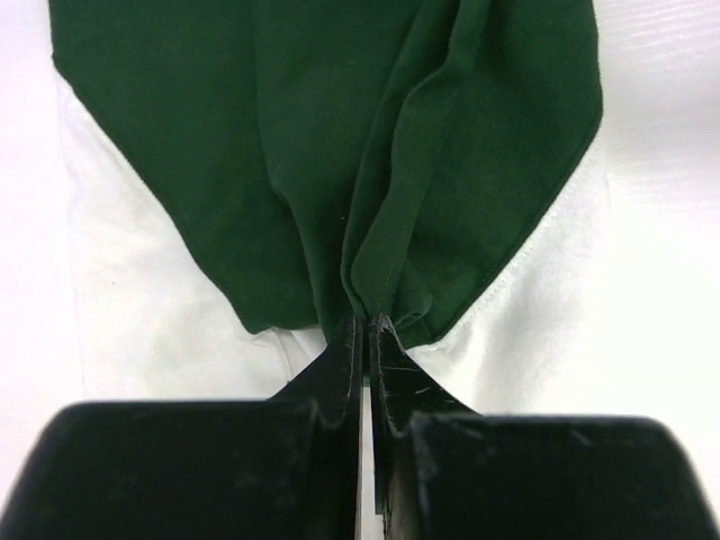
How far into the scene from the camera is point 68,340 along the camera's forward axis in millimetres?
234

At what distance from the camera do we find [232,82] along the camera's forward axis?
214mm

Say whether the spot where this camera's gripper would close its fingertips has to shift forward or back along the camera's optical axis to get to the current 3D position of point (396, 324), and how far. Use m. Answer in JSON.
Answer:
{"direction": "forward", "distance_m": 0.022}

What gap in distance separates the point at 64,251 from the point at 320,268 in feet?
0.51

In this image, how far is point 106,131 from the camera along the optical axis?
0.23m

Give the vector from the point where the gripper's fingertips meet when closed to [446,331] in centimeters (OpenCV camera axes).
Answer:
(3.3, 0.6, 3.6)

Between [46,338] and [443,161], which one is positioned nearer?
[443,161]

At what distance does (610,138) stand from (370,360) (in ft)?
0.51

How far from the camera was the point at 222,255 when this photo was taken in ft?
0.68

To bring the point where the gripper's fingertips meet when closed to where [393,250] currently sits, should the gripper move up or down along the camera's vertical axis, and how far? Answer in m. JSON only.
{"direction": "up", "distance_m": 0.027}

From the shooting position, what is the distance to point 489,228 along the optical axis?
0.594ft

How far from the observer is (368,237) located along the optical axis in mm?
168

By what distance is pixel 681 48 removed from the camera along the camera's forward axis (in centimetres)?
18.5

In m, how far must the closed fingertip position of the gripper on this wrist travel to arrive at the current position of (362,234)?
0.04

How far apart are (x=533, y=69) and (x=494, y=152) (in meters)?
0.04

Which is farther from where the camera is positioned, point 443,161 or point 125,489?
point 443,161

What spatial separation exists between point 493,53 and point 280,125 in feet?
0.32

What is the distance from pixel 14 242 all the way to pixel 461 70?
253 millimetres

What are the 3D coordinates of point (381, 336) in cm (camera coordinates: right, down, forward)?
(0.4, 1.8, 11.9)

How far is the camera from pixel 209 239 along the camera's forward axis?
0.690 feet

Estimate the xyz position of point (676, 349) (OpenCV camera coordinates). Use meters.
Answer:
(0.130, 0.033, 0.181)

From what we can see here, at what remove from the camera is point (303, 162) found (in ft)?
0.62

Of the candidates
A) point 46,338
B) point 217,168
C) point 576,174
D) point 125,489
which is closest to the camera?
point 125,489

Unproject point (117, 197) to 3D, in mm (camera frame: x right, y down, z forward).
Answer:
(-131, -39, 229)

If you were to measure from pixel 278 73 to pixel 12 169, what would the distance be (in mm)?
167

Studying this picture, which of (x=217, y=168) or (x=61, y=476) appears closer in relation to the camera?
(x=61, y=476)

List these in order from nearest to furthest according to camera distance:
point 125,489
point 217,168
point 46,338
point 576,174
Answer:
point 125,489, point 576,174, point 217,168, point 46,338
